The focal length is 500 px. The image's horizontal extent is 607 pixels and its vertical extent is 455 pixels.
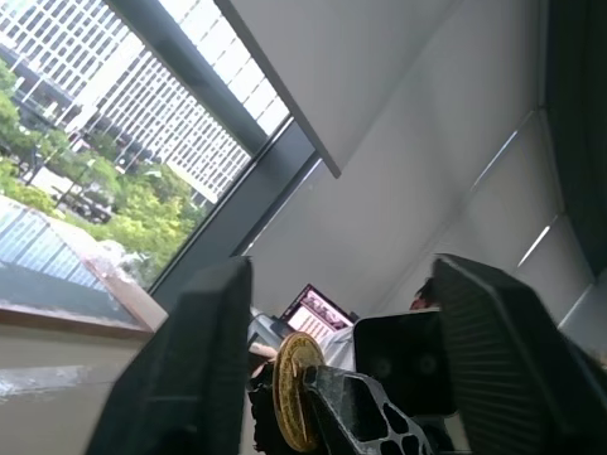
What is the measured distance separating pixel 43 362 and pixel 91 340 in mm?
104

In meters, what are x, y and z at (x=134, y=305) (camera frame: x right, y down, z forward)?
(-0.252, 0.117, 0.735)

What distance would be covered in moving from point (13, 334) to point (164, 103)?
1254 millimetres

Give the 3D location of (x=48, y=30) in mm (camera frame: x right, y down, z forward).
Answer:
(-647, -501, 1255)

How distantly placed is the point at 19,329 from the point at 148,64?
47.29 inches

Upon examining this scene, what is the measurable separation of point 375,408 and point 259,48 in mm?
1156

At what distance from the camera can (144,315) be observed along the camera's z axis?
724 mm

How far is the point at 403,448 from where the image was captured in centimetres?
11.5

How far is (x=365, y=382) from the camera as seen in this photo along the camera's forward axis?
0.113 m

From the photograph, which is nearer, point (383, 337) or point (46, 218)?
point (383, 337)

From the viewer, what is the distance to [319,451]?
94 millimetres

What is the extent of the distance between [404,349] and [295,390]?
0.095 m

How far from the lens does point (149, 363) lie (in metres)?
0.069

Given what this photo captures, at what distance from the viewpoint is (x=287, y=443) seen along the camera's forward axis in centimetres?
9.6

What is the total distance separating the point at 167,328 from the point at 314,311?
161.4 centimetres

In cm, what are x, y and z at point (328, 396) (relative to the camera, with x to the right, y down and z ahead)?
(0.5, 3.5, 10.0)

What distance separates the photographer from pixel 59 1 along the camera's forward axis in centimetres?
124.6

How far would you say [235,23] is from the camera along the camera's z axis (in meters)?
1.114

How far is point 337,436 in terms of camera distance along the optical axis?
0.310 ft
